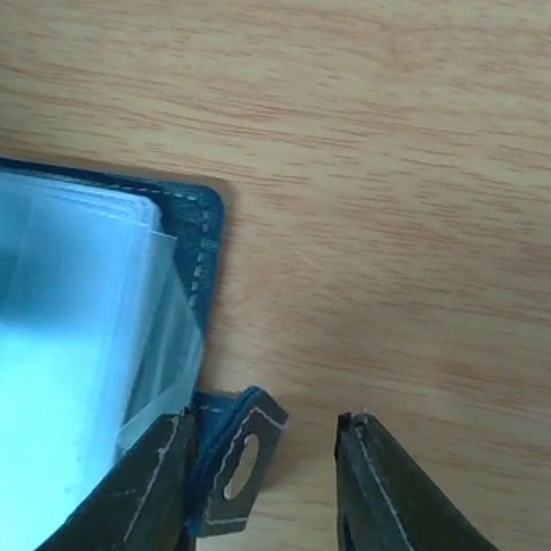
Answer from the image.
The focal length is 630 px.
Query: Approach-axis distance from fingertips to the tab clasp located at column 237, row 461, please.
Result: 0.3 inches
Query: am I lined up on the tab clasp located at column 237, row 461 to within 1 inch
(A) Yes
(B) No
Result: A
